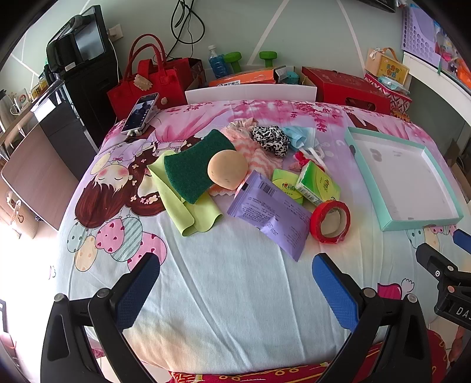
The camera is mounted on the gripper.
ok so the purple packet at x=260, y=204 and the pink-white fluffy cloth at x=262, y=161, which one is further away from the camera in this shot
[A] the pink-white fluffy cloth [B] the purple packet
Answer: [A]
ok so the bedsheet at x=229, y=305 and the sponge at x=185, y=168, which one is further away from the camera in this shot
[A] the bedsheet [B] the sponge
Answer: [B]
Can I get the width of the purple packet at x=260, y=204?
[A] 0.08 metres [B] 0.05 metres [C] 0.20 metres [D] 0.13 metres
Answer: [B]
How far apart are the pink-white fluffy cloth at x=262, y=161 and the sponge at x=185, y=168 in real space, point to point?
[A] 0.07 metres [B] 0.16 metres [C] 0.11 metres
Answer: [C]
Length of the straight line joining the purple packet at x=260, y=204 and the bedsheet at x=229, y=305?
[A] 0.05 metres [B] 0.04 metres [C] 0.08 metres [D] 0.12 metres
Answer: [D]
